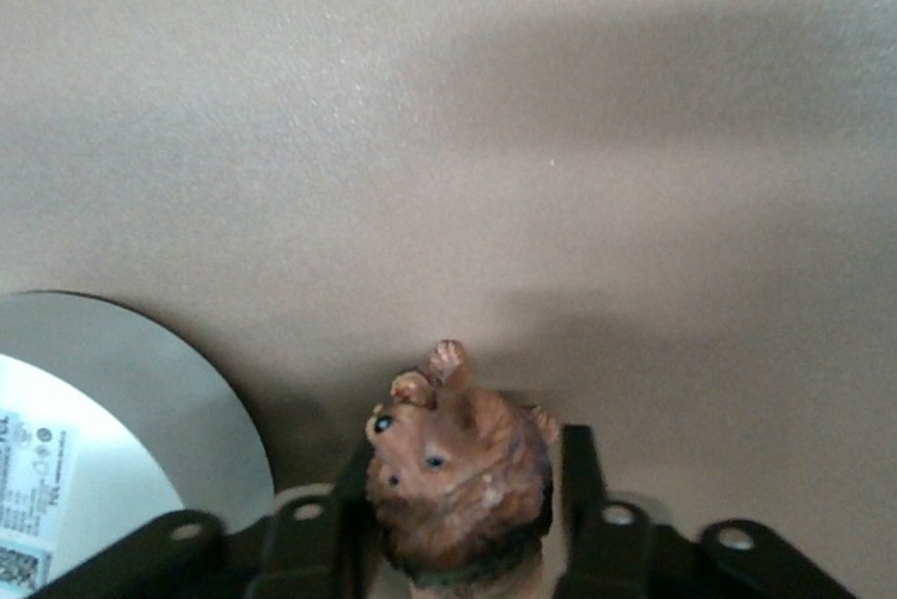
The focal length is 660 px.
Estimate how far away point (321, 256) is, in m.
0.174
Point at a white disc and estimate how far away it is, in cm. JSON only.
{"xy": [123, 418], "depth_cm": 14.8}
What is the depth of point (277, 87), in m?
0.165
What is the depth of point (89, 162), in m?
0.172
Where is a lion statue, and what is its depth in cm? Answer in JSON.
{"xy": [459, 485], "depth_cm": 11.0}
